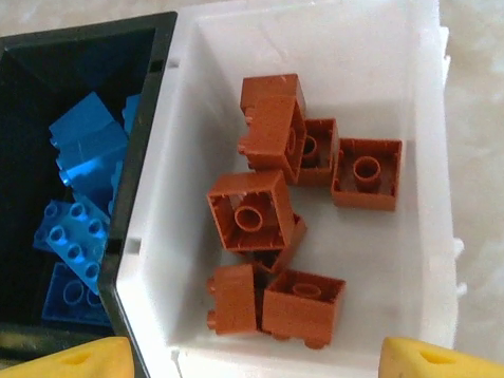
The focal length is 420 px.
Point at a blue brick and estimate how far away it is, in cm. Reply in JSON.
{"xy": [88, 117], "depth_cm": 26.1}
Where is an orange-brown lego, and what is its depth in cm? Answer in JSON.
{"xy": [365, 182], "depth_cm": 20.4}
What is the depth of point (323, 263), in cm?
21.8
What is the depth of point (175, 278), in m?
0.18
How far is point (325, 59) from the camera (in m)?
0.21
